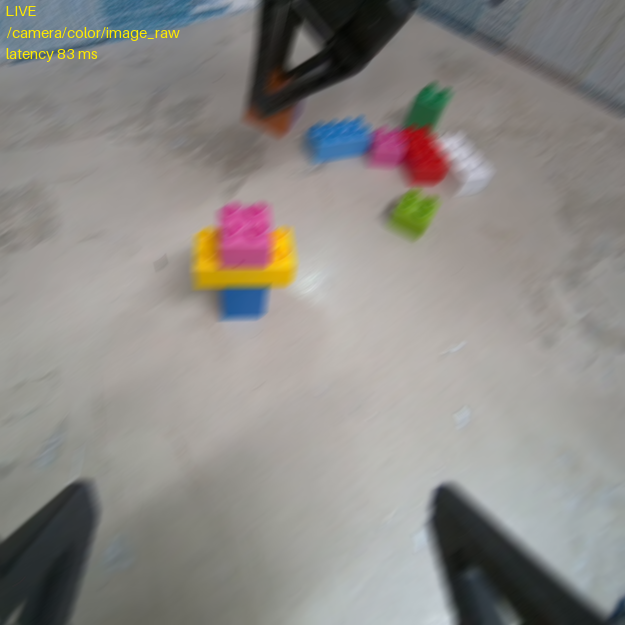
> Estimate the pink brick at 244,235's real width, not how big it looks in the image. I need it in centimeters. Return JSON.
{"value_cm": 3.0}
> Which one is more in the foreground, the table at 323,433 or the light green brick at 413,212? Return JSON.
{"value": "table"}
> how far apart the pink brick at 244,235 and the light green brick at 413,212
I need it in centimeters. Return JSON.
{"value_cm": 18.1}
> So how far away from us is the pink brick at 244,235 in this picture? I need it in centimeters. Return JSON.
{"value_cm": 20.5}
